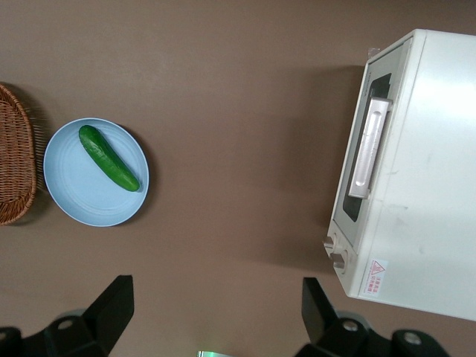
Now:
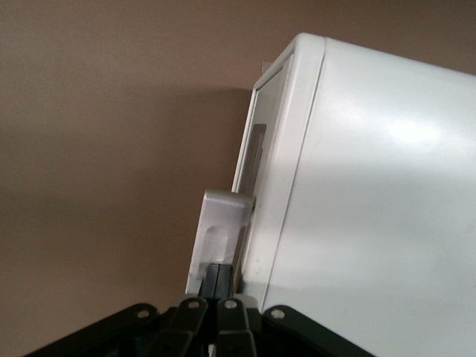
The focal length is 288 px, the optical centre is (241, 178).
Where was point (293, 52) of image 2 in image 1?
[412, 36]
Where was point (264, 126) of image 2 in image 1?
[389, 74]
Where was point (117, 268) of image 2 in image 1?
[275, 179]
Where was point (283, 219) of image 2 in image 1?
[407, 103]
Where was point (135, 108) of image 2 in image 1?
[292, 80]
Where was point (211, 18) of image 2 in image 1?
[338, 24]
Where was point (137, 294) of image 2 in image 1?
[286, 196]
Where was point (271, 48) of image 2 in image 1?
[374, 39]
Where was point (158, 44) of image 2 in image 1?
[306, 42]
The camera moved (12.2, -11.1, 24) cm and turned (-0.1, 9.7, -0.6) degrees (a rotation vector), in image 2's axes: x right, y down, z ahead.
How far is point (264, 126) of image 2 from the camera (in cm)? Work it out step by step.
In image 1: (389, 74)
Lens distortion: small
Without the rotation = (389, 74) rotated by (0.1, -9.7, 0.6) degrees = (333, 82)
Disparity in x = 333 - 264 = 69 px
Pixels from centre = 333 - 241 = 92 px
Depth = (focal length × move right - pixels from centre × move ahead) / disparity = (288 × 12.2 - 92 × 24) / 69 = (3513.6 - 2208) / 69 = 1305.6 / 69 = 18.9 cm
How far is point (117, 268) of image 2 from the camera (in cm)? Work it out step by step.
In image 1: (275, 179)
Lens distortion: small
Without the rotation = (275, 179) rotated by (0.1, -9.7, 0.6) degrees = (226, 179)
Disparity in x = 226 - 117 = 109 px
Pixels from centre = 226 - 241 = -15 px
Depth = (focal length × move right - pixels from centre × move ahead) / disparity = (288 × 12.2 - (-15) × 24) / 109 = (3513.6 - (-360)) / 109 = 3873.6 / 109 = 35.5 cm
